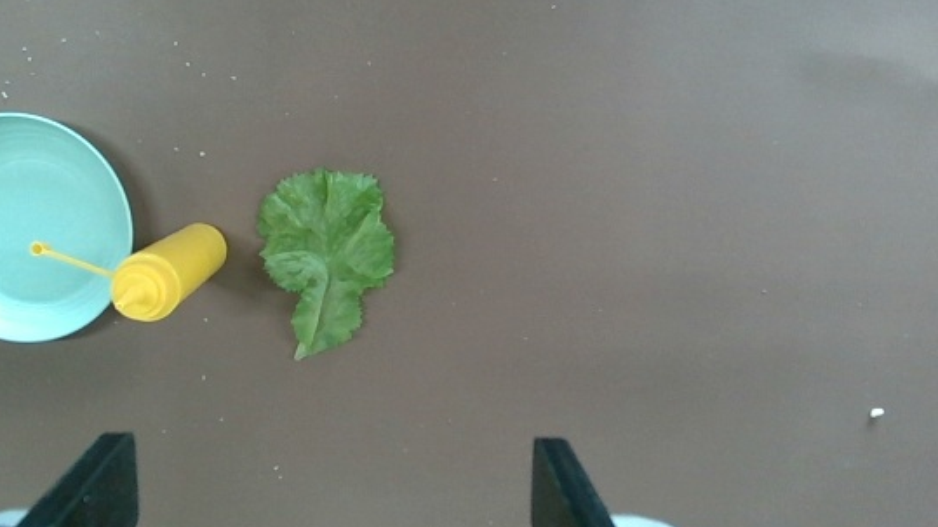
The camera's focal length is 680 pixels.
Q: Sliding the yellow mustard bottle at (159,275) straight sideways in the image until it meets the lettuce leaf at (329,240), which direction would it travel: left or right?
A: right
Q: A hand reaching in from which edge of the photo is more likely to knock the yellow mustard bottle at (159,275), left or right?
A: left
